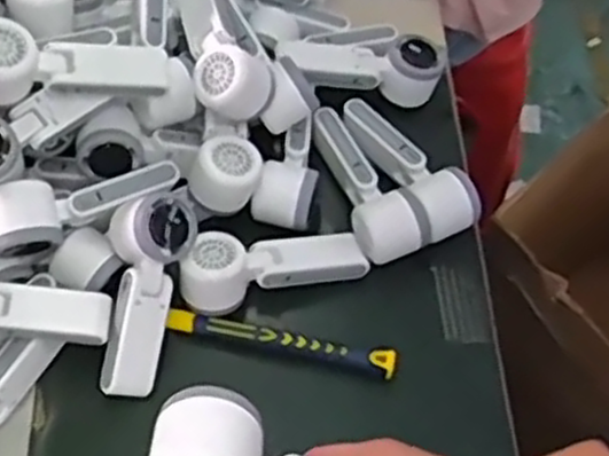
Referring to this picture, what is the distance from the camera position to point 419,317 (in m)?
0.774

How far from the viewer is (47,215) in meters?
0.713

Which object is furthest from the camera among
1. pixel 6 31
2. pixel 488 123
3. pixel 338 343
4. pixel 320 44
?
pixel 488 123

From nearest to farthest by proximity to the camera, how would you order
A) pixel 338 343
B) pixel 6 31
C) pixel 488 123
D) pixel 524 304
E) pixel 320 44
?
pixel 6 31, pixel 338 343, pixel 320 44, pixel 524 304, pixel 488 123

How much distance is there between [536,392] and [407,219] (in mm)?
374

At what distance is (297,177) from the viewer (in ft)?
2.598

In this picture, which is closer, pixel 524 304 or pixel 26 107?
pixel 26 107

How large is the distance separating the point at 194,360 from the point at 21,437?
0.155 m

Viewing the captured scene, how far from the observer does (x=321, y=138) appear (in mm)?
833

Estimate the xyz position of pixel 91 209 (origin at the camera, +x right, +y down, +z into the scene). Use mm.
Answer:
(-181, -16, 726)

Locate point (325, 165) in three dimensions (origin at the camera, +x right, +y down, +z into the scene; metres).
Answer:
(0.020, -0.061, 0.836)

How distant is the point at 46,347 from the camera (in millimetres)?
709

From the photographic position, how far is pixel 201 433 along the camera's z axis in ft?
1.455

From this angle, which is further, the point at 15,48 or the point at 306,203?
the point at 306,203

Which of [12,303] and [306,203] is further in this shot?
[306,203]

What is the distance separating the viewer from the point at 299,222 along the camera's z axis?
2.613ft

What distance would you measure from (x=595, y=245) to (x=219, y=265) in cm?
83.8

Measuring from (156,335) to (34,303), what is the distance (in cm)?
10.3

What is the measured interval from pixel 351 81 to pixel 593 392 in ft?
1.448

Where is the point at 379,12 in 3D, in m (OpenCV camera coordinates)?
(0.086, -0.249, 0.994)

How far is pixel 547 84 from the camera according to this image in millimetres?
1861

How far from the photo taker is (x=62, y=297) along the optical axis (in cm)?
70.2

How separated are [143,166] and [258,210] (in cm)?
11.2
